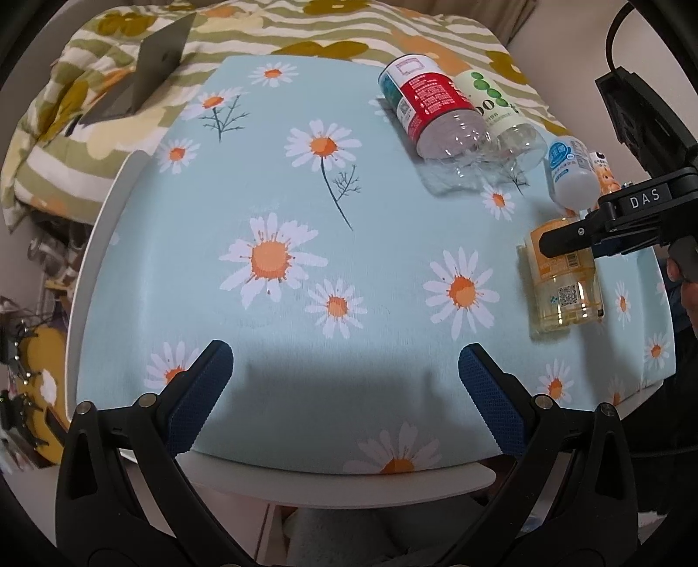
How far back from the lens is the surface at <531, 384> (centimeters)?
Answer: 16.2
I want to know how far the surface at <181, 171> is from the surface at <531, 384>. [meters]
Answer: 0.328
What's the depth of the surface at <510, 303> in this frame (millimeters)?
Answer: 183
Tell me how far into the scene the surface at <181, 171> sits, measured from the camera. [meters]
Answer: 0.178
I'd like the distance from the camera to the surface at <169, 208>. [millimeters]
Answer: 167
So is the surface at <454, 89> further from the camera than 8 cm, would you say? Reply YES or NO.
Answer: YES.
